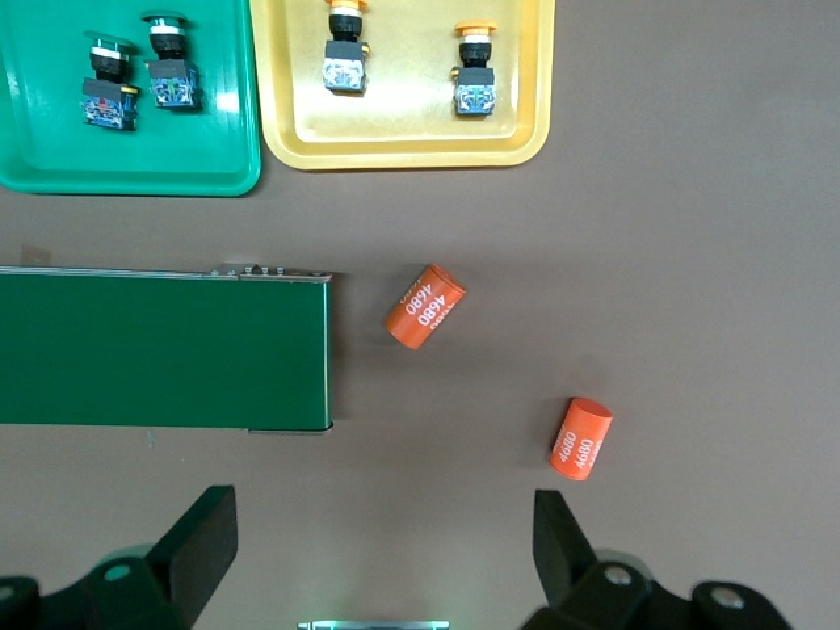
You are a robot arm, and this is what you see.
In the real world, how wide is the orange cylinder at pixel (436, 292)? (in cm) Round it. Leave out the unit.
4
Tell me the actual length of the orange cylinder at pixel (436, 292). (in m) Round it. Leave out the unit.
0.08
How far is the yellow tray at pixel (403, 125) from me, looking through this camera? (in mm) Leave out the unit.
493
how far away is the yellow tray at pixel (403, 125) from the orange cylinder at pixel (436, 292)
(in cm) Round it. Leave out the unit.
17
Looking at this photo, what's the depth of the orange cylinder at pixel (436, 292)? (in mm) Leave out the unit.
503
